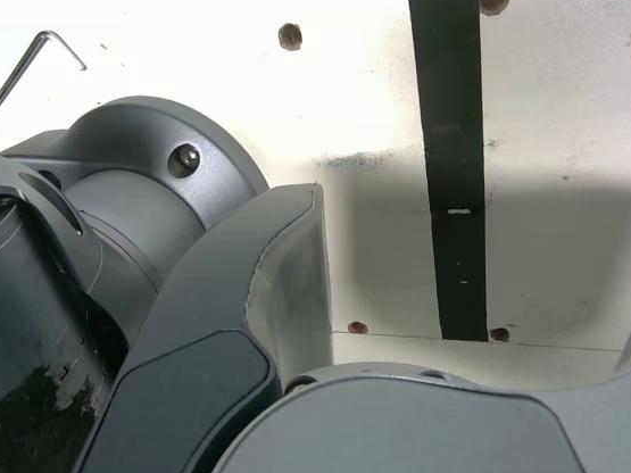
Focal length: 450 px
What distance is pixel [305, 86] from the camera at, in centimetres? A rough figure will do. Say it as you would aloud. sixteen centimetres
how far away is pixel [67, 245] from the camera in this shot
I need it in centimetres. A rough figure will do. Say it as you would aloud. twelve centimetres
What's the depth to pixel [401, 184], in centimetres? A rough figure will do. Say it as you would aloud. seventeen centimetres
